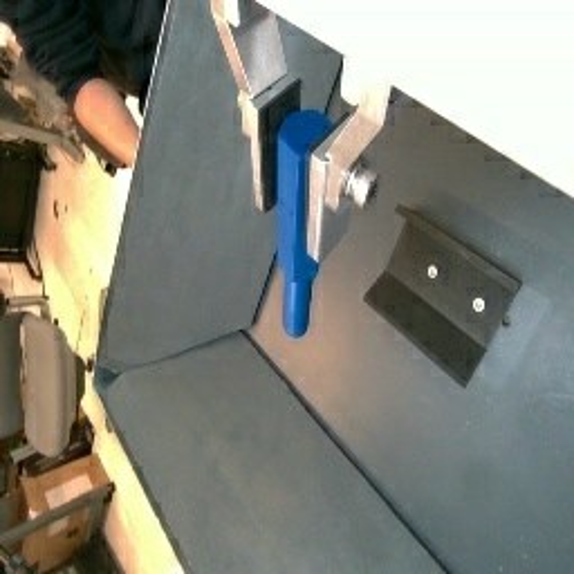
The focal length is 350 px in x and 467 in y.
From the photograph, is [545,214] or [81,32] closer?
[545,214]

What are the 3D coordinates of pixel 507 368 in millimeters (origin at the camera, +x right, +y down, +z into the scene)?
(222, 60, 338)

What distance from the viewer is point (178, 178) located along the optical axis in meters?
0.465

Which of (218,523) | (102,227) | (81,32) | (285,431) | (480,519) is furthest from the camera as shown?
(102,227)

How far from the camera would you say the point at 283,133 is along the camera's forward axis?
12.8cm

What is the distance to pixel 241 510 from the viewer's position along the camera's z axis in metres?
0.425

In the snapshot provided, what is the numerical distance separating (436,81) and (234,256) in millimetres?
439

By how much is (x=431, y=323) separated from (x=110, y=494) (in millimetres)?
1971

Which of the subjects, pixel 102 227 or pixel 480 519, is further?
pixel 102 227

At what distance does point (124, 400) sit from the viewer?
0.520m

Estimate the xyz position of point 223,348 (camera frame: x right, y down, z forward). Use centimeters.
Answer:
(-8.8, 7.1, 53.4)

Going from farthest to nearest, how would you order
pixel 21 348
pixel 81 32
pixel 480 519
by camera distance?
pixel 21 348 → pixel 81 32 → pixel 480 519

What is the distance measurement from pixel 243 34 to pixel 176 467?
44.2 cm

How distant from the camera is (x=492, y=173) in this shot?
0.343 meters

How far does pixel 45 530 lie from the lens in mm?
1659

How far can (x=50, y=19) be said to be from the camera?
24.85 inches

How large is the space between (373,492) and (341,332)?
14.6 centimetres

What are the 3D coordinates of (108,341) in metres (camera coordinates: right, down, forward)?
(-0.262, 0.063, 0.530)

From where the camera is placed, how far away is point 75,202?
2.039 m

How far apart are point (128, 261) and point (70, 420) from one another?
117.4 centimetres

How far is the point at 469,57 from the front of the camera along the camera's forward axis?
0.205ft

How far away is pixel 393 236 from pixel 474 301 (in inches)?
3.96

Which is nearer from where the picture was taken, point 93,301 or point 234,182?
point 234,182
